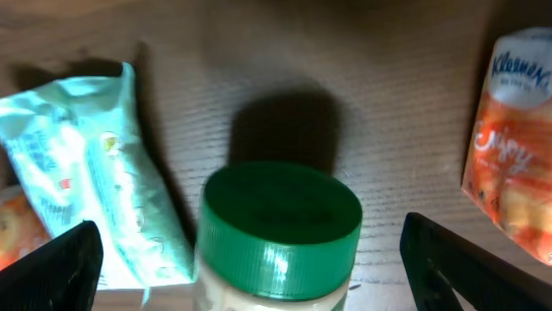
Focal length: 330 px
- Which direction, left or right as seen in the image, should the green lid be nudged to get it farther from the small orange packet @ <516, 182>?
- left
- With the camera looking straight north, which compass direction, east or west, leads from the small orange packet @ <516, 182> toward the green lid?
- west
